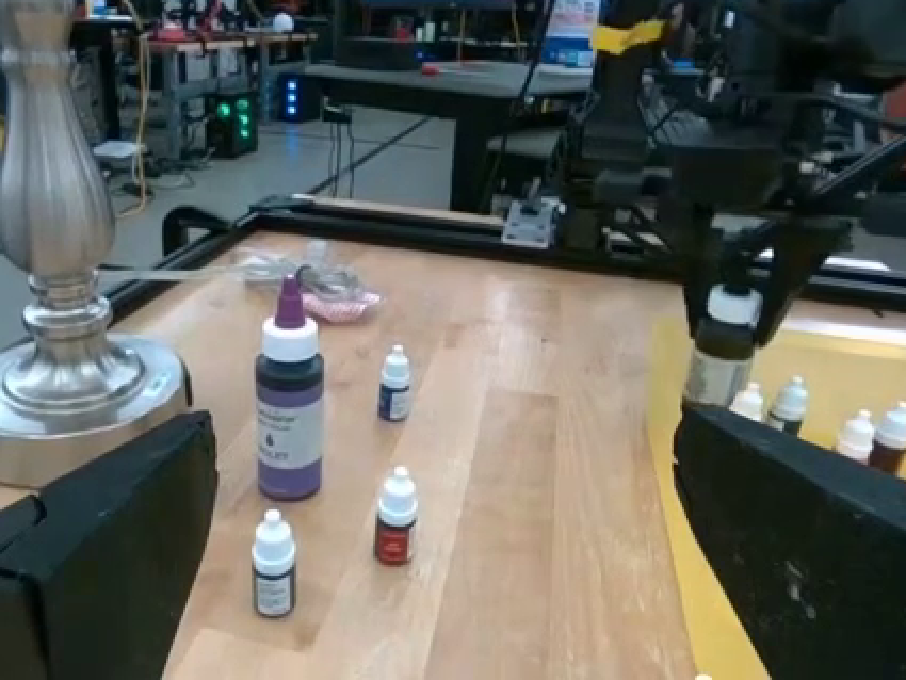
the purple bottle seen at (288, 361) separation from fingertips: 22.7 cm
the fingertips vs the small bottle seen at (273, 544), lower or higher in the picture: higher
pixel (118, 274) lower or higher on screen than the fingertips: higher
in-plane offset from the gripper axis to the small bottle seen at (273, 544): left by 5.3 cm; down by 13.4 cm
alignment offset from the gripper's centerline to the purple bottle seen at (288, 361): left by 5.3 cm; down by 8.4 cm
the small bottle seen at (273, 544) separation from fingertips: 19.7 cm
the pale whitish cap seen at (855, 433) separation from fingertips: 37.9 cm
